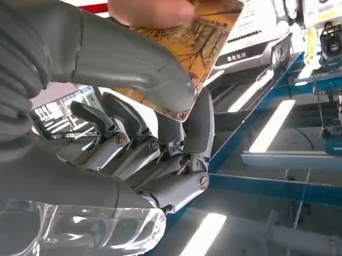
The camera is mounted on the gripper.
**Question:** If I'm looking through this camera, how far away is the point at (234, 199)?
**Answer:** 232.0 centimetres

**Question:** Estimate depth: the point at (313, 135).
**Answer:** 273.3 centimetres

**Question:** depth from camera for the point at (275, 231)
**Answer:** 183.6 centimetres

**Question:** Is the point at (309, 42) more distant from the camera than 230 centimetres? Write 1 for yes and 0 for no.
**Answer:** 0

